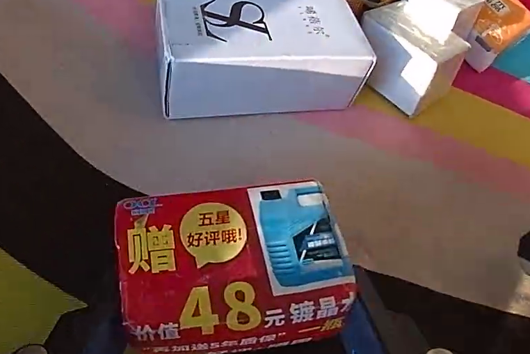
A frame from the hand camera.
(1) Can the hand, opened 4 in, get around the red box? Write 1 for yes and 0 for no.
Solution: 1
